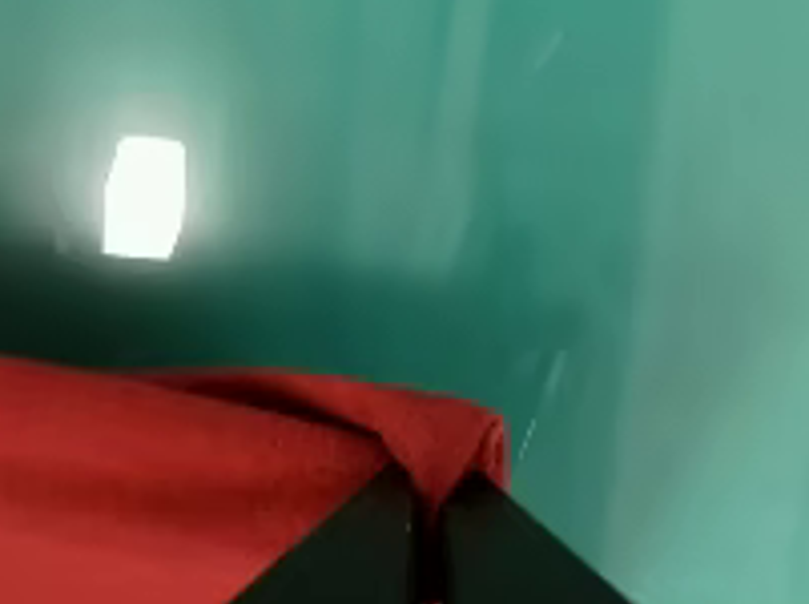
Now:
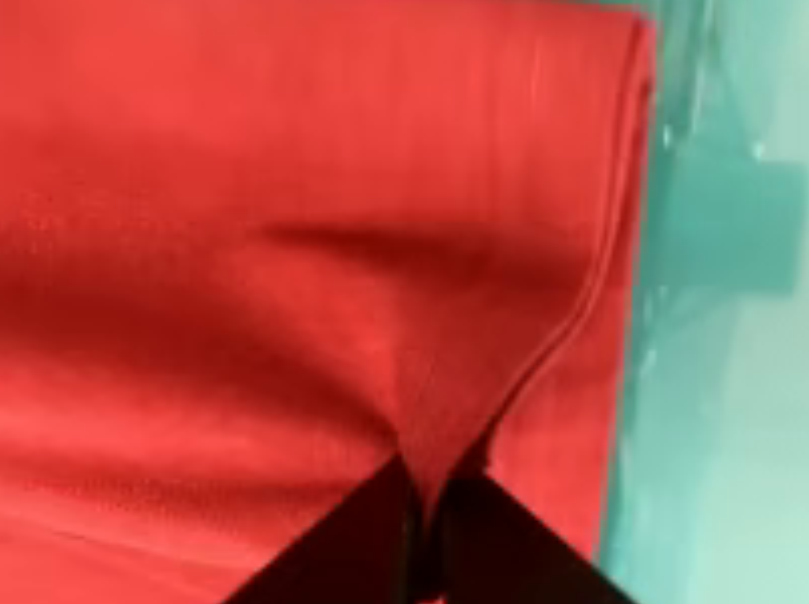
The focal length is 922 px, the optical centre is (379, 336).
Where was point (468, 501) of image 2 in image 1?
on the gripper
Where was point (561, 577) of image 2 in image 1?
on the gripper
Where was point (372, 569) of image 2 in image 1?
on the gripper
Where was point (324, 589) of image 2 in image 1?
on the gripper
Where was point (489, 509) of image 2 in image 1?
on the gripper
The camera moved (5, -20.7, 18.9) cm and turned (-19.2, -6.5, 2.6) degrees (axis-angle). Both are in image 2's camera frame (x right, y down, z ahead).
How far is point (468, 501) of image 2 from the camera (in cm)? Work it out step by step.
Same point in image 1: it moves with the camera, so can't triangulate
Estimated depth ~ 14.0 cm
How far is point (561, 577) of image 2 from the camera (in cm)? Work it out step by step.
Same point in image 1: it moves with the camera, so can't triangulate
Estimated depth ~ 11.4 cm
